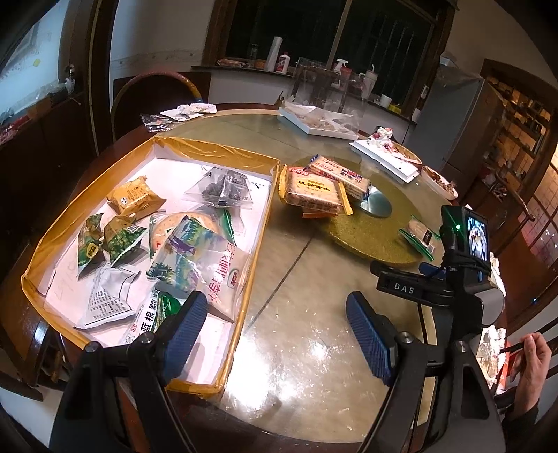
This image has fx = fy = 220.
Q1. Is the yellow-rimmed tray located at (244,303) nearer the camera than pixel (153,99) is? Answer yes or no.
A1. yes

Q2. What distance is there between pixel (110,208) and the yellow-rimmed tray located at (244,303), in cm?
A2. 22.5

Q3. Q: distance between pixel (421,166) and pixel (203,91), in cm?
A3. 141.8

